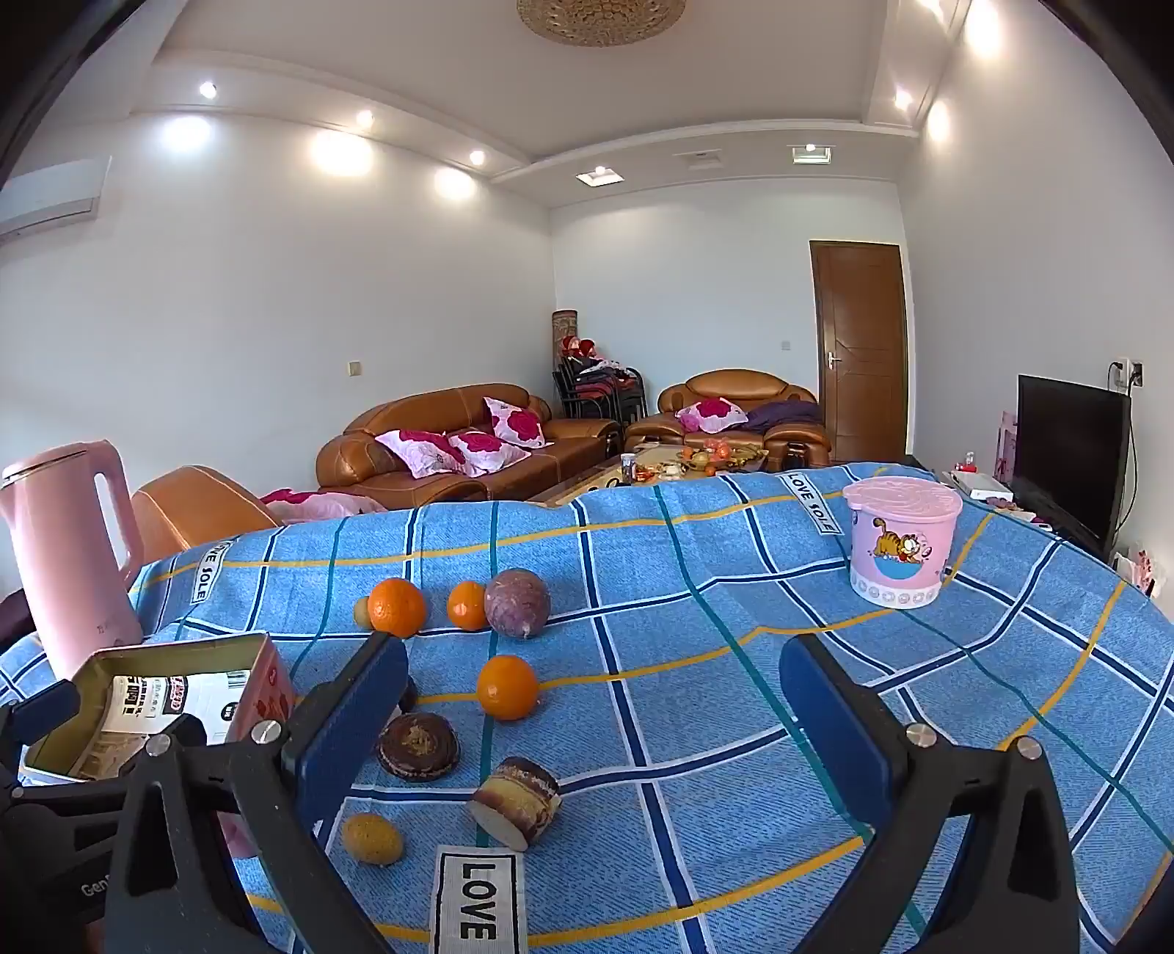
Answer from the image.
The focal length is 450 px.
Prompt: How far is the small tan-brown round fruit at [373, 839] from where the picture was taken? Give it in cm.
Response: approximately 13.3cm

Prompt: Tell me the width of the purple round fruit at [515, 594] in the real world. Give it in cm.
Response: approximately 4.5cm

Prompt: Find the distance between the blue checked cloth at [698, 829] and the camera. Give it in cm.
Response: approximately 15.2cm

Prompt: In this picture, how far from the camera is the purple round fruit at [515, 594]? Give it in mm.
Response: approximately 294mm

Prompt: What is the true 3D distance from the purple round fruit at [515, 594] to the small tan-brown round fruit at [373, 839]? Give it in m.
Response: approximately 0.184m

